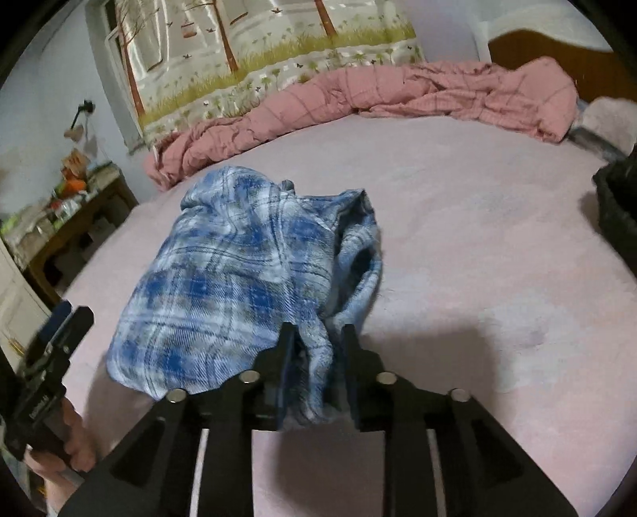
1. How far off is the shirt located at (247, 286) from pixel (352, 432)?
10 centimetres
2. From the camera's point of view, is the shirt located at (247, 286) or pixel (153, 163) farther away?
Pixel (153, 163)
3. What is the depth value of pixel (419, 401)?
6 centimetres
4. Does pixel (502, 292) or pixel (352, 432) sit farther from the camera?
Pixel (502, 292)
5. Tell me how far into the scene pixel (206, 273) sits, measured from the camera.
14 centimetres
